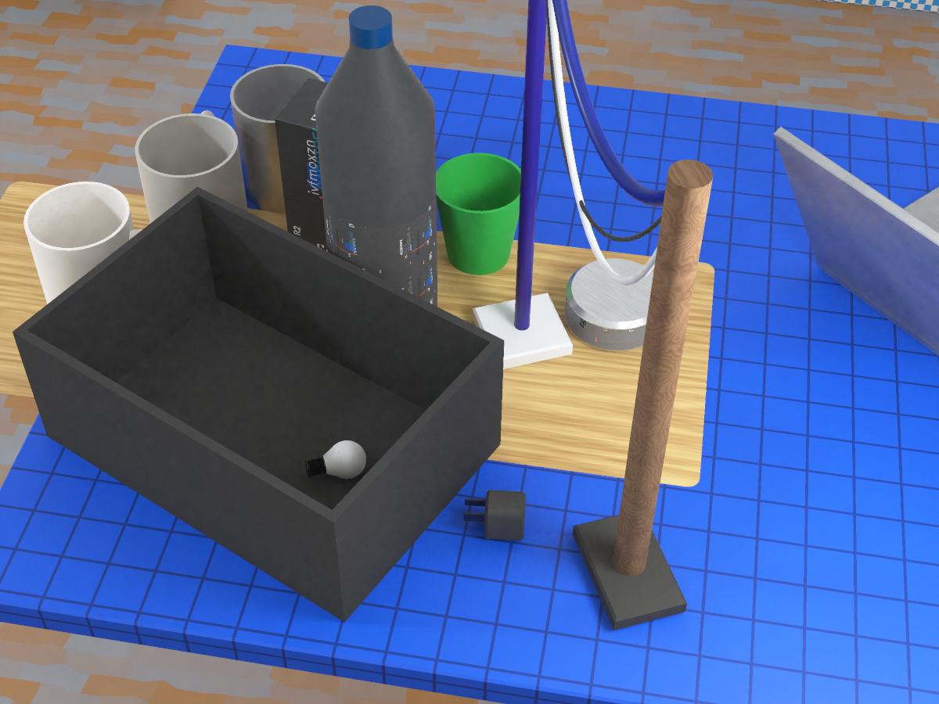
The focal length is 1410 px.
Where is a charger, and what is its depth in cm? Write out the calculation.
Location: (501, 514)
Opposite edges: (464, 512), (524, 516)
Size in pixels = √((524 - 464)² + (516 - 512)²) = 60 px
Physical size ≈ 4.5 cm
Distance = focal length · physical size / size in pixels = 1410 · 4.5 / 60 = 105.8 cm
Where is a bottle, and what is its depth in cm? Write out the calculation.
Location: (379, 160)
Opposite edges: (319, 157), (435, 155)
Size in pixels = √((435 - 319)² + (157 - 155)²) = 116 px
Physical size ≈ 8.5 cm
Distance = focal length · physical size / size in pixels = 1410 · 8.5 / 116 = 103.3 cm
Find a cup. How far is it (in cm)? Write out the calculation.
Location: (478, 191)
Opposite edges: (478, 152), (478, 274)
Size in pixels = 274 - 152 = 122 px
Physical size ≈ 10.7 cm
Distance = focal length · physical size / size in pixels = 1410 · 10.7 / 122 = 123.7 cm
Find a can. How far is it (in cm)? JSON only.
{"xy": [608, 306], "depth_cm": 117.4}
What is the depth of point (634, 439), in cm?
91.1
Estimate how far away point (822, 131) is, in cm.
139.3
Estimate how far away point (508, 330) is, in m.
1.18
